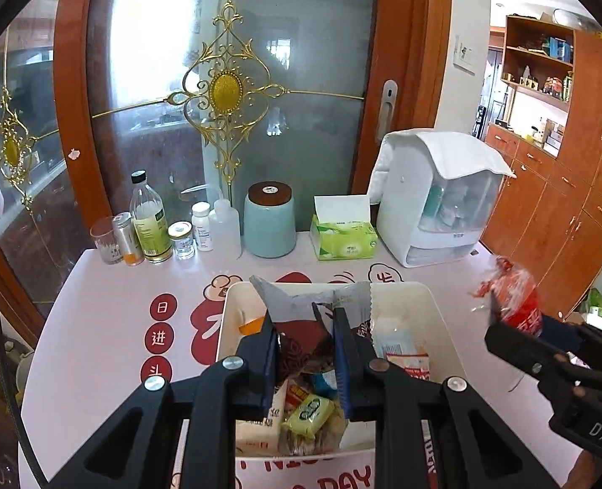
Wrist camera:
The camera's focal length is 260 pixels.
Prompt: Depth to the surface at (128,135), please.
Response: Around 414 mm.

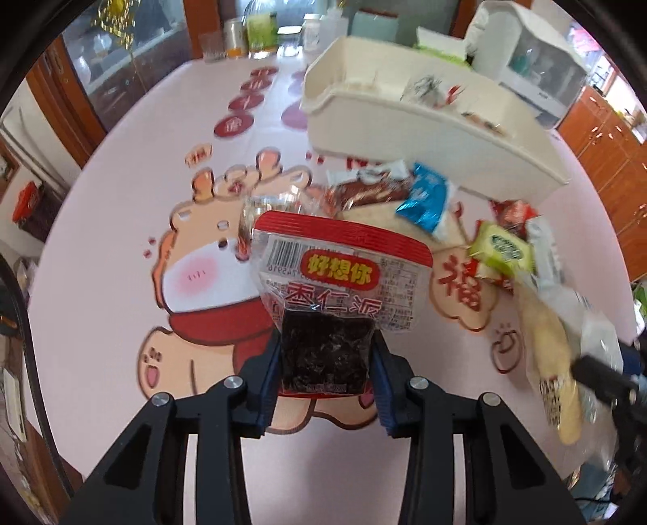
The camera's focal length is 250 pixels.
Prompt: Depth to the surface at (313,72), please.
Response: Around 193 mm.

